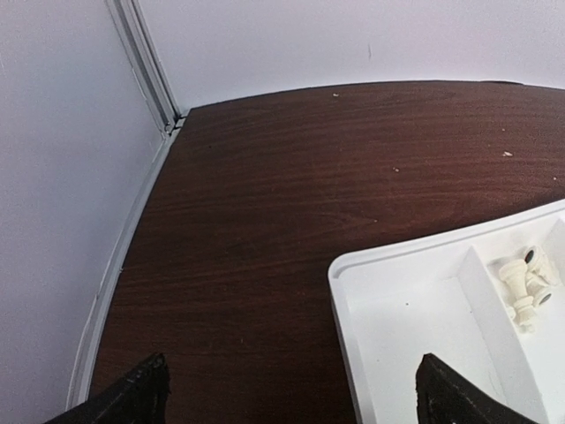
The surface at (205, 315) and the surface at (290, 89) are 31.4 cm apart.
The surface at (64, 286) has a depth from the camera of 20.3 cm.
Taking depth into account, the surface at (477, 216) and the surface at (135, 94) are 43.4 cm apart.
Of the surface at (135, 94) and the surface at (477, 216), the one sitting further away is the surface at (135, 94).
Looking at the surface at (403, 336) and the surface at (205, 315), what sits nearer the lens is the surface at (403, 336).
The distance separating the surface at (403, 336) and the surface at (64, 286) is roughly 26.4 cm.
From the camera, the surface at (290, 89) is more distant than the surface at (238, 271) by 17.8 cm.
